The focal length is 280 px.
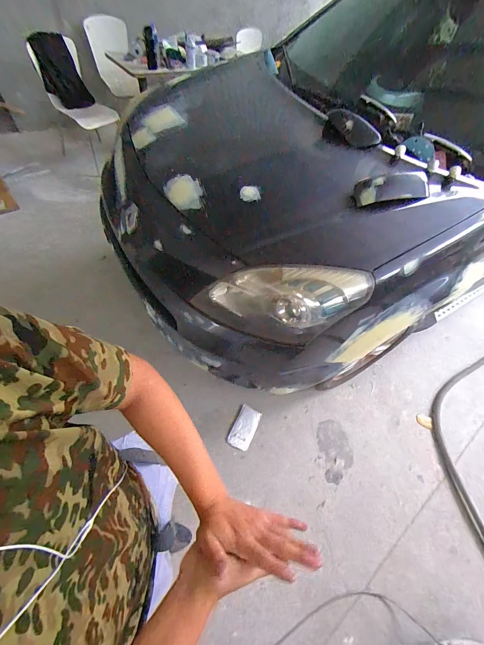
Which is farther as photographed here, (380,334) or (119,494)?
(380,334)

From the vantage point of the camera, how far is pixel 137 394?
410 mm

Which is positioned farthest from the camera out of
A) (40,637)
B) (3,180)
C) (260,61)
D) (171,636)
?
(3,180)

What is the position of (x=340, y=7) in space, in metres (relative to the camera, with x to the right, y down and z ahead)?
(0.518, -1.659, 1.471)

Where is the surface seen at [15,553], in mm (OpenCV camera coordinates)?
(-165, 169, 204)

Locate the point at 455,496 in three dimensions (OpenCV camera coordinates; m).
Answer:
(1.038, 0.845, 1.359)

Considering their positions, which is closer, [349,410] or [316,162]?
[316,162]

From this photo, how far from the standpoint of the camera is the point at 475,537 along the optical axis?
1.257 metres

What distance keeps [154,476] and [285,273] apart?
24.87 inches

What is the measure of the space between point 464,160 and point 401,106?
0.446 meters

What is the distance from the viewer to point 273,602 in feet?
3.493

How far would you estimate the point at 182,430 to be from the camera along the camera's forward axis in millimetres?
448

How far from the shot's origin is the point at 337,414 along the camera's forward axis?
1487 mm

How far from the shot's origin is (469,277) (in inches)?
41.79

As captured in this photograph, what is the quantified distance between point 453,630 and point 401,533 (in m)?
0.301

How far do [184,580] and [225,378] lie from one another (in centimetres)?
74.4

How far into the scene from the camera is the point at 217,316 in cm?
96.8

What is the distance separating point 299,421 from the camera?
1489mm

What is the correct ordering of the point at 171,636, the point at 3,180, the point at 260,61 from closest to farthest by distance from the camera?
the point at 171,636 < the point at 260,61 < the point at 3,180

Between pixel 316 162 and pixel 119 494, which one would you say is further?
pixel 316 162

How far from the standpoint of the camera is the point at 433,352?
1.772 m

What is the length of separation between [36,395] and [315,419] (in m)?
1.435

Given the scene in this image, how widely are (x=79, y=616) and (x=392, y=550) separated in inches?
58.10
